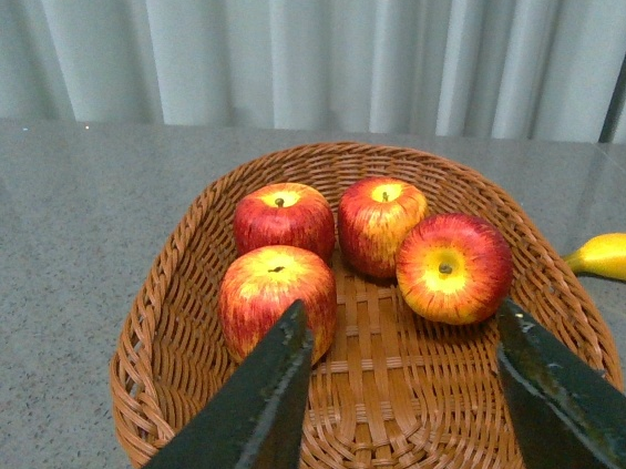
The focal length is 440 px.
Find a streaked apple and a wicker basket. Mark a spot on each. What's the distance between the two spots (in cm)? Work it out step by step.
Streaked apple: pixel (454, 258), depth ≈ 26.0 cm
Wicker basket: pixel (404, 395), depth ≈ 25.0 cm
Offset across the image ≈ 8.2 cm
Depth offset = 26.0 - 25.0 = 1.0 cm
Straight-line distance = sqrt(offset across the image^2 + depth offset^2) = sqrt(8.2^2 + 1.0^2) = 8.3 cm
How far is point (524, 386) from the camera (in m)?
0.082
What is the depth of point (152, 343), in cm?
20.7
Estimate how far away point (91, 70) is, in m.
0.633
